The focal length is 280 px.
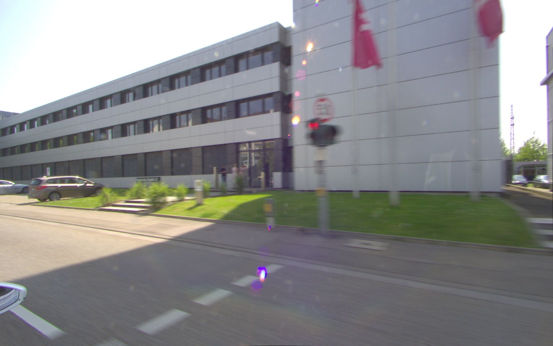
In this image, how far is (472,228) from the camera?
6211 millimetres

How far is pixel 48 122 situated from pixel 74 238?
43154mm

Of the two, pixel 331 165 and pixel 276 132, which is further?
pixel 276 132

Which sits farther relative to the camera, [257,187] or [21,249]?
[257,187]

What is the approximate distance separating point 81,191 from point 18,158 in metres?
37.2

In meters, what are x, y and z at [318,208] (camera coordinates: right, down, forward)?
(1.29, 0.91, 8.85)

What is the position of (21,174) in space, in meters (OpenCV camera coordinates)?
(-40.38, -0.60, 44.74)

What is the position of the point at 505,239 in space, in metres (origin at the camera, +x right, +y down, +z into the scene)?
(4.41, 1.14, 5.47)

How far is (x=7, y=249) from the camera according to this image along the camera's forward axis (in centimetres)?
635

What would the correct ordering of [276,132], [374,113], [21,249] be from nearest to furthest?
[21,249] → [374,113] → [276,132]

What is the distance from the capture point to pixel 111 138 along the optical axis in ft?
104

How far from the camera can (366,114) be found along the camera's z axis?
1361cm

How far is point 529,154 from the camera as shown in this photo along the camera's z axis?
1814 inches

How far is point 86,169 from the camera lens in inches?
1344

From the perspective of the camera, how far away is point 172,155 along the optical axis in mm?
25729

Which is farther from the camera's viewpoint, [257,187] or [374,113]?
[257,187]

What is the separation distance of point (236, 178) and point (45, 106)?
38707mm

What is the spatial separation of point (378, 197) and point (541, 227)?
527 centimetres

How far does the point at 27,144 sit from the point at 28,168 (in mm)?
3542

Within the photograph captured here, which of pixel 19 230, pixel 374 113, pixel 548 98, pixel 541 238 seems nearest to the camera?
pixel 541 238

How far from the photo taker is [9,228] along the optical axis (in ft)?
31.1

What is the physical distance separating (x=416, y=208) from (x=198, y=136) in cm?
1920

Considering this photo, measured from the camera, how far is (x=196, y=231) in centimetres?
795
